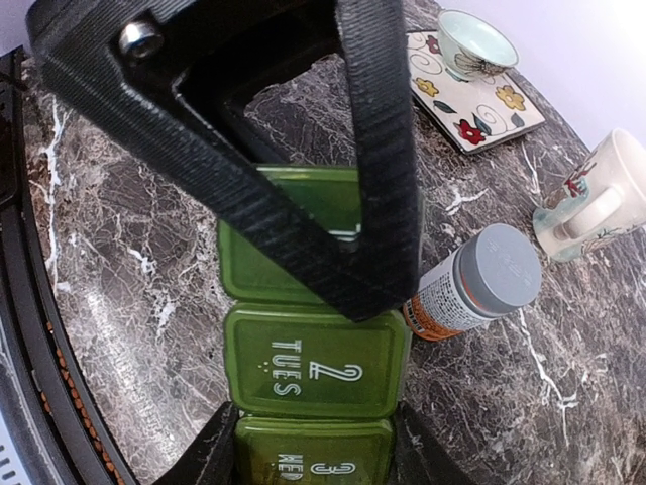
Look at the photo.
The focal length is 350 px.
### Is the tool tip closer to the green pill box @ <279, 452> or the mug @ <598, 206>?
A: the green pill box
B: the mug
A

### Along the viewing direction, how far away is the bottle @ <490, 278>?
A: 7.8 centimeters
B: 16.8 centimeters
B

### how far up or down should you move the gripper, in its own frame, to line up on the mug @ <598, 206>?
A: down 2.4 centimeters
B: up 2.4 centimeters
B

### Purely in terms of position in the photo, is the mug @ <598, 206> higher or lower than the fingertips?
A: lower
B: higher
B

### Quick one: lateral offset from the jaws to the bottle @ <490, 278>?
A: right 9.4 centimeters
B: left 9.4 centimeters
A

